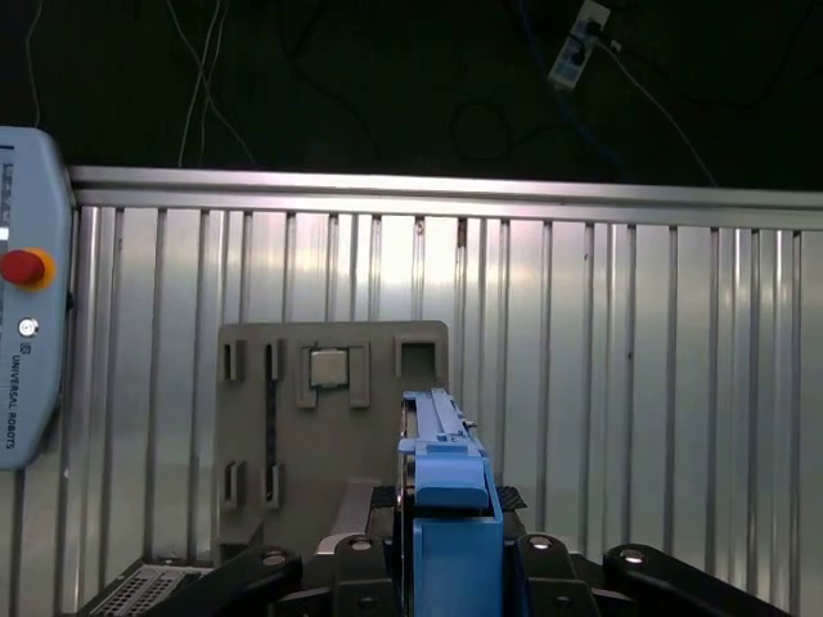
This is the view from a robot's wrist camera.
> Suppose the teach pendant and the small square CPU chip located at (327, 368) swapped spots. In the image, which side of the small square CPU chip located at (327, 368) would the teach pendant then be on: right or left?
A) right
B) left
A
> Suppose a robot must pull the teach pendant, not push it, so it lines up with the image centre. Which side of the teach pendant should the gripper hold, right or left?
A) left
B) right
B
